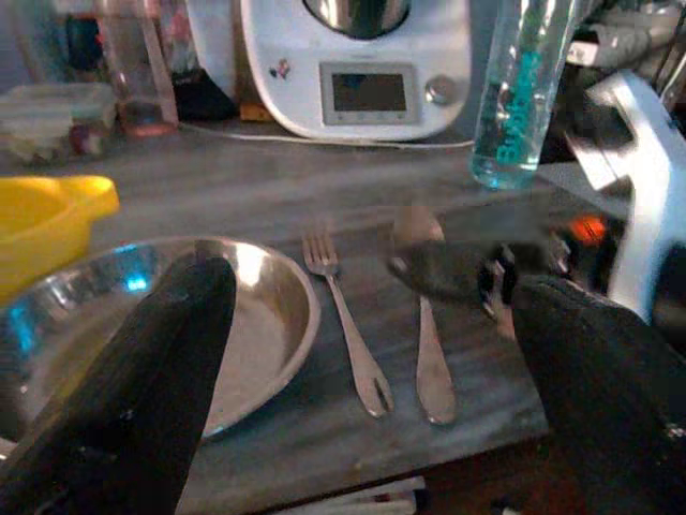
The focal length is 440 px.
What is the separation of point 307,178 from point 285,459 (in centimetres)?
32.1

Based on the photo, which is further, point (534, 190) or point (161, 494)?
point (534, 190)

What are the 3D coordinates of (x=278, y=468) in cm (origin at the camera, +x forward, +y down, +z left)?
(17.8, 8.9, 2.9)

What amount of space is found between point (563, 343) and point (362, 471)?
0.133 metres

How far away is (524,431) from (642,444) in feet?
0.515

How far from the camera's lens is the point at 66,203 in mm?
281

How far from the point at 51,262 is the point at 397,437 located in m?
0.207

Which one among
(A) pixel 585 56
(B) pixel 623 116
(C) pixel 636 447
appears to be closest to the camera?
(C) pixel 636 447

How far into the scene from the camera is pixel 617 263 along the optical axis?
0.472ft

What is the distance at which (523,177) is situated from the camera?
445 mm

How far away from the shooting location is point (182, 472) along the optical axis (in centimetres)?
7.4

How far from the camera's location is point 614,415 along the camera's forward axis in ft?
0.215

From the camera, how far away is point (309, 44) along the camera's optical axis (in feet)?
1.743

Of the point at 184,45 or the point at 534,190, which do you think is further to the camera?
the point at 184,45

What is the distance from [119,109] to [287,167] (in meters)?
0.252

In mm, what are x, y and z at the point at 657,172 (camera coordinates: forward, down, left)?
(132, -25, -95)

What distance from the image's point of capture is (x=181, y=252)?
0.268m

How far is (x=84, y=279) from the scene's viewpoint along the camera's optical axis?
24.3 cm

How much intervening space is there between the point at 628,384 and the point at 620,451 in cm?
1.1

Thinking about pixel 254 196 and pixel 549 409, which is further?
pixel 254 196

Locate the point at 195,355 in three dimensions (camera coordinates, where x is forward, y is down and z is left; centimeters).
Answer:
(7.6, 1.8, 2.7)

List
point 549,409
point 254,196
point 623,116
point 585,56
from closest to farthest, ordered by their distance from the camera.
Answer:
point 549,409 < point 623,116 < point 254,196 < point 585,56

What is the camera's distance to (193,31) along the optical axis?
0.614 m
